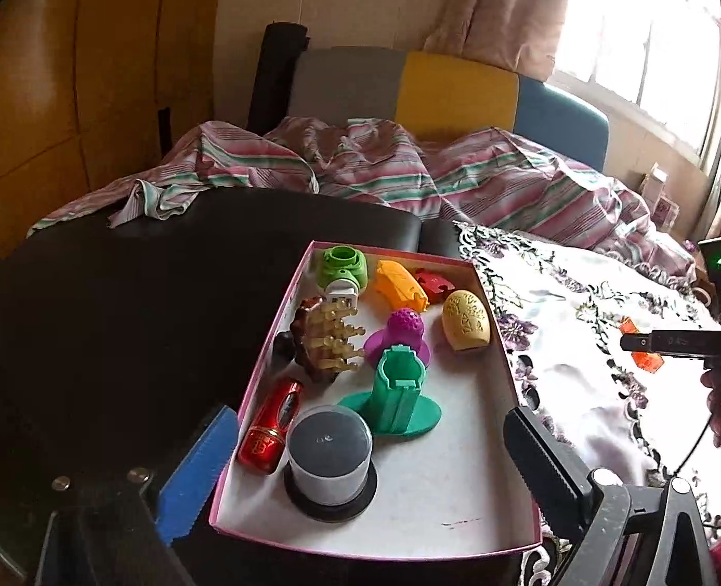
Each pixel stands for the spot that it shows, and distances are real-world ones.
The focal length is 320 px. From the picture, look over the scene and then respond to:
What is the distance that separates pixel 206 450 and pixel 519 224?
0.730 meters

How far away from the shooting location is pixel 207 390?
23.2 cm

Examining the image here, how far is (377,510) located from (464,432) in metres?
0.088

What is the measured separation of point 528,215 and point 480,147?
9.36 inches

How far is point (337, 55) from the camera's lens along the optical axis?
86.6cm

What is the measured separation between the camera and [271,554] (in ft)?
0.461

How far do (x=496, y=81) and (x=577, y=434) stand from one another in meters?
1.031

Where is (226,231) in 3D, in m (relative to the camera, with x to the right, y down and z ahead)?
(-0.199, -0.093, 0.439)

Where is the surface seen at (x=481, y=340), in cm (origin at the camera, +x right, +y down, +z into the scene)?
(10.4, 4.0, 25.8)

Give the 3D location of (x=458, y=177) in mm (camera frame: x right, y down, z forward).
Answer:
(234, -282, 712)

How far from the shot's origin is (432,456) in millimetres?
196

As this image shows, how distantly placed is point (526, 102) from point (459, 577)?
1.146m

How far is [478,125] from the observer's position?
2.806 ft

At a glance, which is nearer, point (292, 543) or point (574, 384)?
point (292, 543)

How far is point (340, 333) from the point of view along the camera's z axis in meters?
0.230

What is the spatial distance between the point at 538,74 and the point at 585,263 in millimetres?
792

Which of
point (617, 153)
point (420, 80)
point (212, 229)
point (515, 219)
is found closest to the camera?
point (212, 229)

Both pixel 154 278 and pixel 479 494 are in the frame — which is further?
pixel 154 278

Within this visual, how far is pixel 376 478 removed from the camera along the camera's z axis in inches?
6.99

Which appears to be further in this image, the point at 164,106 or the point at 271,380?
the point at 164,106

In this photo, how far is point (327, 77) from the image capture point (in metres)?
0.896

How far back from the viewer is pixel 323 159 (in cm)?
73.9

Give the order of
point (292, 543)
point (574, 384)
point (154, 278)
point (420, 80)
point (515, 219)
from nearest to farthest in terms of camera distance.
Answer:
point (292, 543) → point (574, 384) → point (154, 278) → point (515, 219) → point (420, 80)
